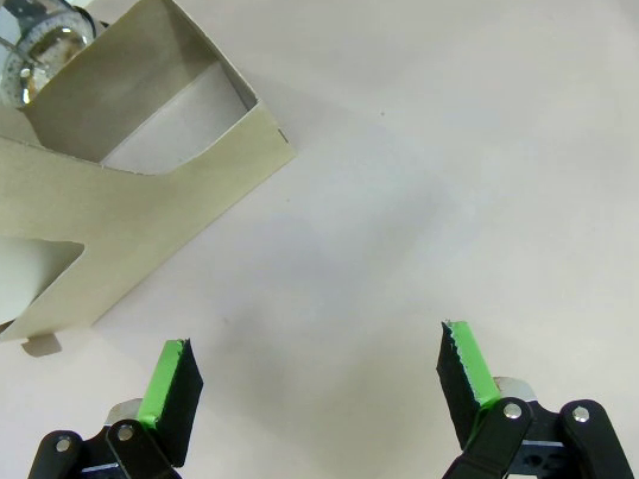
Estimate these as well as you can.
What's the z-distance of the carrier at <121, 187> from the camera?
approximately 15.8 centimeters

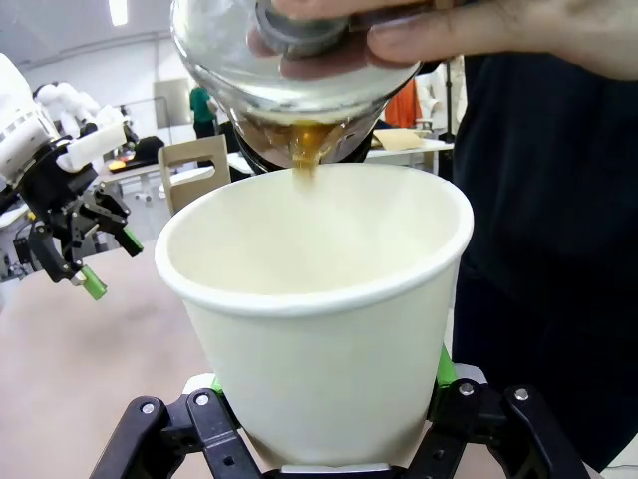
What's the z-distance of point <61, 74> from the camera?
approximately 437.6 centimeters

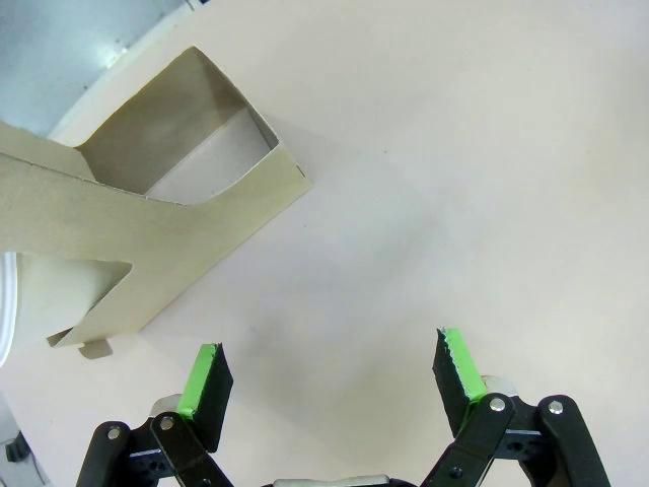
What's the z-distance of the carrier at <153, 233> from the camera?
approximately 16.4 centimeters

